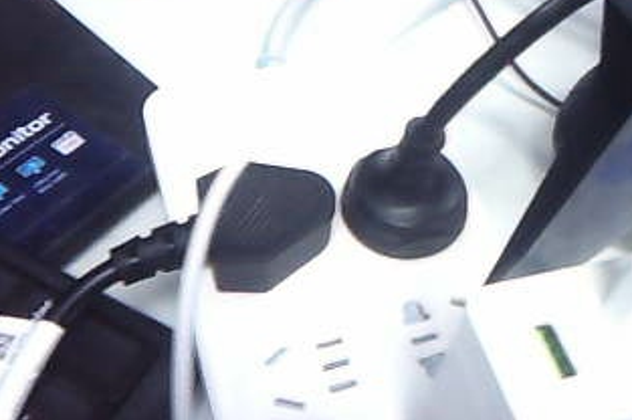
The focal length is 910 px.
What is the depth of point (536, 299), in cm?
18.4
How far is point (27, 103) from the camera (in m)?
0.328
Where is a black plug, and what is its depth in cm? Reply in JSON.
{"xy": [404, 192], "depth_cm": 25.9}
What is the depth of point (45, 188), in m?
0.304
